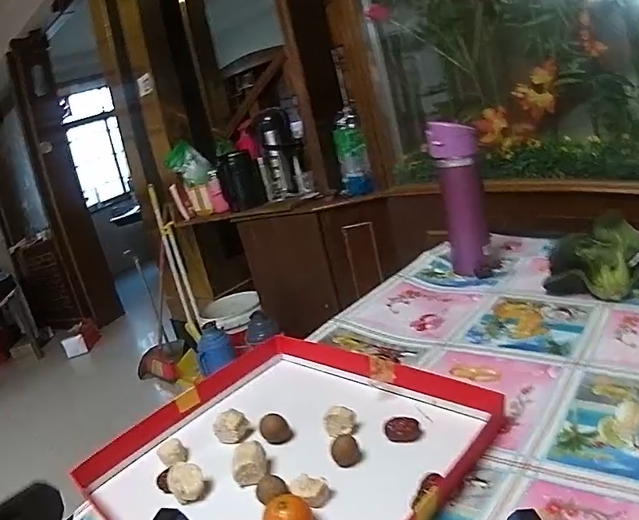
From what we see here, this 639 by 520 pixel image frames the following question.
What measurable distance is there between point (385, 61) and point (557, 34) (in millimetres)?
587

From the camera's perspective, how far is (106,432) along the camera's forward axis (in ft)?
6.46

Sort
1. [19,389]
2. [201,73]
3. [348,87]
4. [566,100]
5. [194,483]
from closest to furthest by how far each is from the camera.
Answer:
1. [194,483]
2. [566,100]
3. [348,87]
4. [201,73]
5. [19,389]

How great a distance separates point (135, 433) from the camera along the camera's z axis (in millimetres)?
394

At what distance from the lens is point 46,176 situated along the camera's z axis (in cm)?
328.6

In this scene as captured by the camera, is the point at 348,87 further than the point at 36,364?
No

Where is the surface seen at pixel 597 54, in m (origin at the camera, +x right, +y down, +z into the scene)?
(0.763, -0.644, 1.170)

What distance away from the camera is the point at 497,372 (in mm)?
421

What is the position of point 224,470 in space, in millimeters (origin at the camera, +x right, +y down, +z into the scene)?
(-77, 161, 353)

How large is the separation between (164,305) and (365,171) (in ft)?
4.35

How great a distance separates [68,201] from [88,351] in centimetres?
117.7

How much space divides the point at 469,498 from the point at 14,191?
5.00 m

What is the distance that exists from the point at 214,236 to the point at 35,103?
2.20 meters

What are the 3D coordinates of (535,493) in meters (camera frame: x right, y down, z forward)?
(0.141, 0.145, 0.270)

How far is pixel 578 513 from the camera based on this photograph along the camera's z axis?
0.24 metres

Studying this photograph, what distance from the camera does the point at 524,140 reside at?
1.39 m

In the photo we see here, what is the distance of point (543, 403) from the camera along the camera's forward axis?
0.36 metres

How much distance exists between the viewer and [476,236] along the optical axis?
663 millimetres

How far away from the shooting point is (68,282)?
11.638 feet

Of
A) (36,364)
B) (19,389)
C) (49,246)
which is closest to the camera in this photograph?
(19,389)

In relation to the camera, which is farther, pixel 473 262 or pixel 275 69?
pixel 275 69

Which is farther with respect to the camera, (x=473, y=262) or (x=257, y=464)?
(x=473, y=262)

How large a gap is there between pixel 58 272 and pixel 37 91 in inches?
58.11
